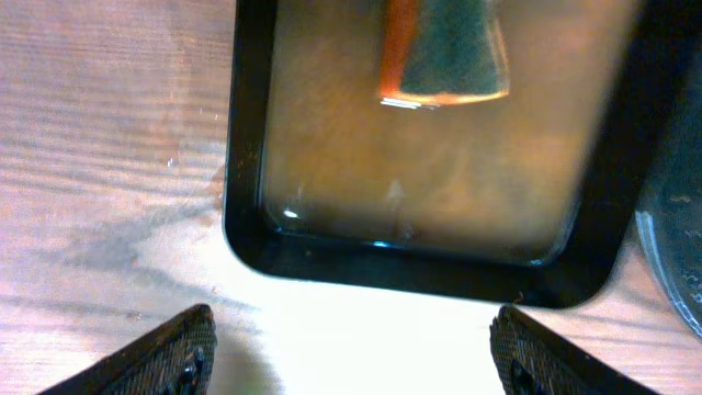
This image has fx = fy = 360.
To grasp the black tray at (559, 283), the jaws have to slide right.
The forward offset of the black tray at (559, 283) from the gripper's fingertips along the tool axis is 8 cm.
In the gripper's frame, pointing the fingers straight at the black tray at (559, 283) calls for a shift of 11 cm to the right and 5 cm down.
